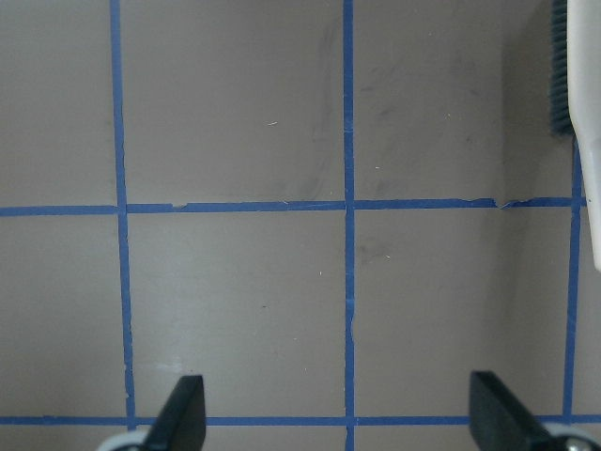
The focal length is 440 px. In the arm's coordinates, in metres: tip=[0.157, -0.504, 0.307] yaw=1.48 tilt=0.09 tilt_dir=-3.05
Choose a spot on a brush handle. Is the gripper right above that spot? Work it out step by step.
Brush handle: pixel (587, 79)
Spot straight below the gripper: (321, 276)
Error right in the picture ≈ 0.244 m
Error up in the picture ≈ 0.181 m
Picture right, in the arm's axes = (cos(yaw), sin(yaw)) = (cos(1.48), sin(1.48)) = (0.091, 0.996)
Picture up, in the arm's axes = (-sin(yaw), cos(yaw)) = (-0.996, 0.091)
Move = error right × picture right + error up × picture up = 0.244 × (0.091, 0.996) + 0.181 × (-0.996, 0.091) = (-0.158, 0.259) m
Goal = tip + move = (0.157, -0.504) + (-0.158, 0.259) = (-0.001, -0.245) m
Length of the move = √((-0.158)² + 0.259²) = 0.303 m
Lined up (within 0.02 m)? 0.303 ≥ 0.02, so no
